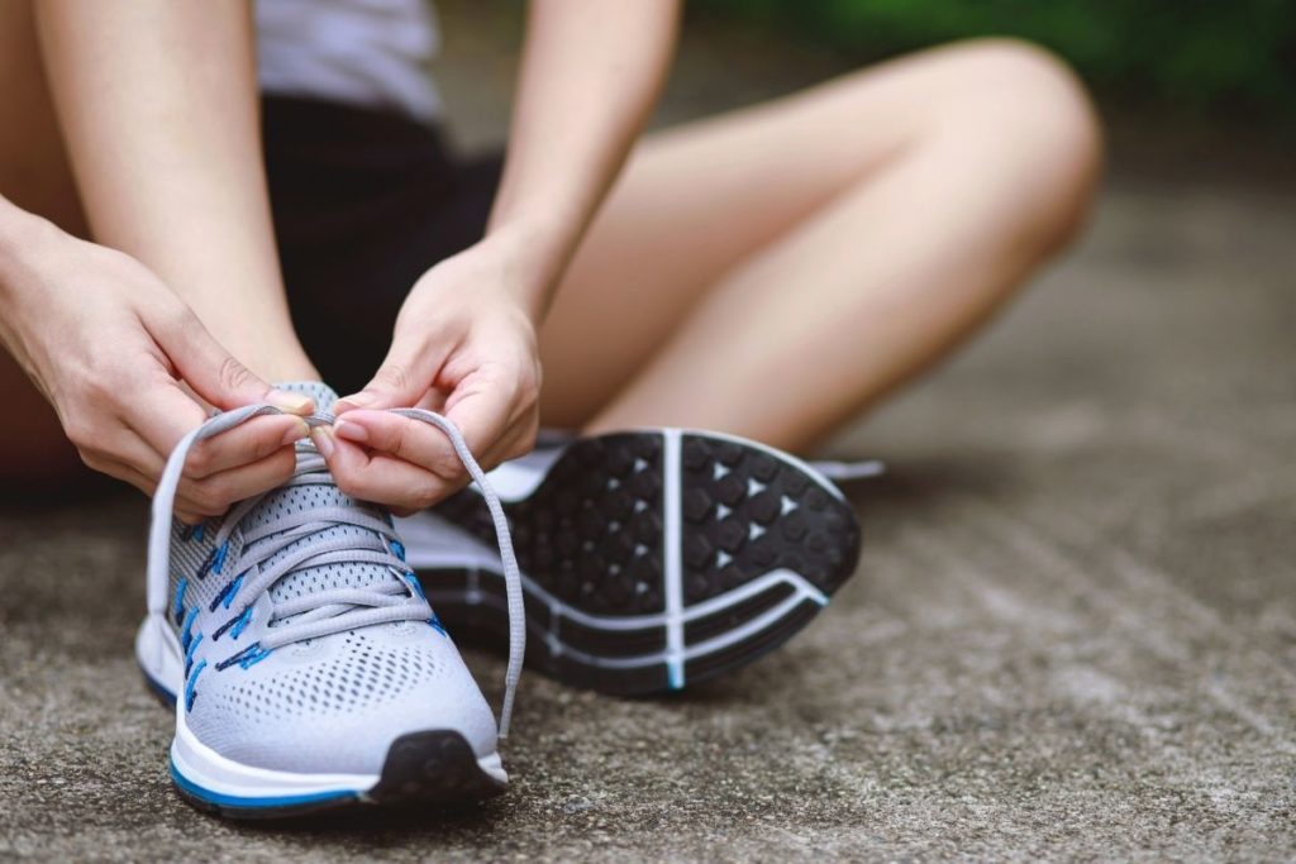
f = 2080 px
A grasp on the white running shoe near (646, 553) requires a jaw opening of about 3.9 inches.
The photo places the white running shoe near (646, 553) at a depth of 31.7 inches.
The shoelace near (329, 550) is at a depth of 28.0 inches.
